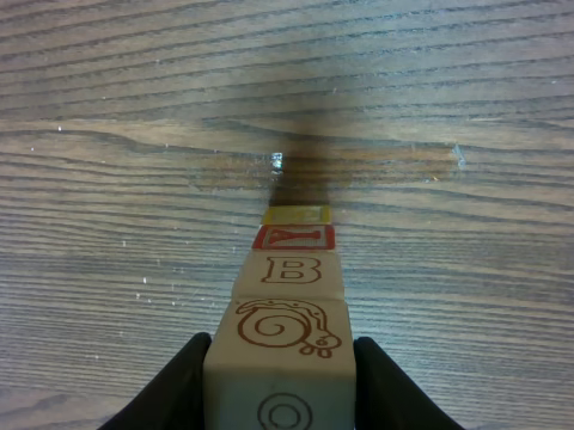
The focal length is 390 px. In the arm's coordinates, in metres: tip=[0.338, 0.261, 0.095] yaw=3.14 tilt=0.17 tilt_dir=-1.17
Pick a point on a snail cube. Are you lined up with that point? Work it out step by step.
Snail cube: pixel (279, 363)
Where the gripper would land: (292, 355)
Offset right in the image ≈ -0.001 m
Offset up in the image ≈ 0.011 m, after correcting for the viewing angle (in raw pixels, the point is below the landing spot)
Image right, in the arm's axes = (cos(yaw), sin(yaw)) = (cos(3.14), sin(3.14)) = (-1.000, 0.002)
Image up, in the arm's axes = (-sin(yaw), cos(yaw)) = (-0.002, -1.000)
Move = offset right · image right + offset up · image up = -0.001 · (-1.000, 0.002) + 0.011 · (-0.002, -1.000) = (0.001, -0.011) m
New position = tip + move = (0.338, 0.261) + (0.001, -0.011) = (0.339, 0.250) m
Length of the move = √(0.001² + (-0.011)²) = 0.011 m
Lined up (within 0.02 m)? 0.011 < 0.02, so yes
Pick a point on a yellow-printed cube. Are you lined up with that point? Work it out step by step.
Yellow-printed cube: pixel (281, 215)
Where the gripper would land: (292, 355)
Offset right in the image ≈ -0.011 m
Offset up in the image ≈ 0.010 m
Image right, in the arm's axes = (cos(yaw), sin(yaw)) = (cos(3.14), sin(3.14)) = (-1.000, 0.002)
Image up, in the arm's axes = (-sin(yaw), cos(yaw)) = (-0.002, -1.000)
Move = offset right · image right + offset up · image up = -0.011 · (-1.000, 0.002) + 0.010 · (-0.002, -1.000) = (0.011, -0.010) m
New position = tip + move = (0.338, 0.261) + (0.011, -0.010) = (0.349, 0.251) m
Length of the move = √(0.011² + (-0.010)²) = 0.015 m
Lined up (within 0.02 m)? 0.015 < 0.02, so yes
